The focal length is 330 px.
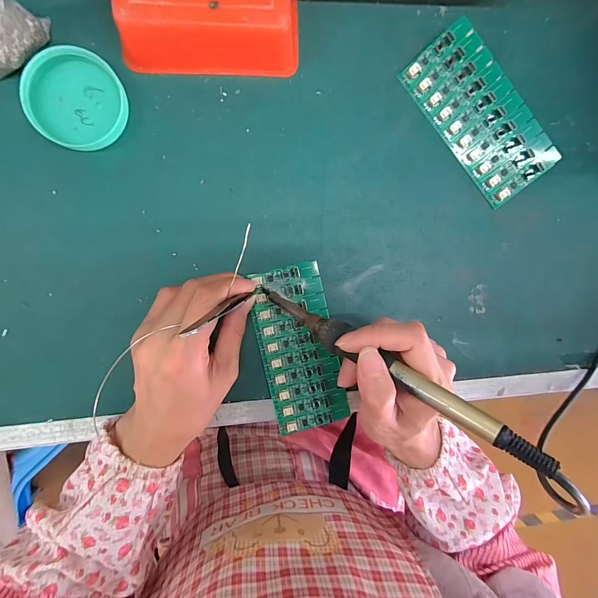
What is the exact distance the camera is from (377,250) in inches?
11.10

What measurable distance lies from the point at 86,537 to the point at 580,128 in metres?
0.50

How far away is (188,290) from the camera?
21.9 cm

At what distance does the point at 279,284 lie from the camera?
27.5cm

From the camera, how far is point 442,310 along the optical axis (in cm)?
29.3

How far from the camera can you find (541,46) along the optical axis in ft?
0.91

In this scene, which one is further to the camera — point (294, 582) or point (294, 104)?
point (294, 104)

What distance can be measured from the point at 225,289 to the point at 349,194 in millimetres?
136

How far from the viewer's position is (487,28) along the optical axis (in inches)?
10.51

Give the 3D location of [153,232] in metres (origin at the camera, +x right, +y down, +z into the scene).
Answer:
(-0.115, -0.053, 0.261)

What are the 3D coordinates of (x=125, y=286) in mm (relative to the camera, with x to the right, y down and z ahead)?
(-140, -11, 267)

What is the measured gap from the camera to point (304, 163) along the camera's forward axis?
267mm

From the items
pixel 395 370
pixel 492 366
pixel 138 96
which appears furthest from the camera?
pixel 492 366

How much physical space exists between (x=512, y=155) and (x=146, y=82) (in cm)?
29.9

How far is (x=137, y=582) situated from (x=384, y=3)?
1.598ft

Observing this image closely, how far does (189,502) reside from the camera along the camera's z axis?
0.38 metres

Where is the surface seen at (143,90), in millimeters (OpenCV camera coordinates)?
(-119, -159, 250)

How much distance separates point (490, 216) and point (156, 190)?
0.28 metres

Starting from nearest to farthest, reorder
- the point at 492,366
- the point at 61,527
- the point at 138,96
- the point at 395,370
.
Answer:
the point at 395,370 → the point at 61,527 → the point at 138,96 → the point at 492,366

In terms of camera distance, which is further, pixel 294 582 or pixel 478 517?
pixel 478 517

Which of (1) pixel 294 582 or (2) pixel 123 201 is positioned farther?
(2) pixel 123 201

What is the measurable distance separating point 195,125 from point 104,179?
82 millimetres

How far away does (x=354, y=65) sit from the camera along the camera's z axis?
26.2 centimetres
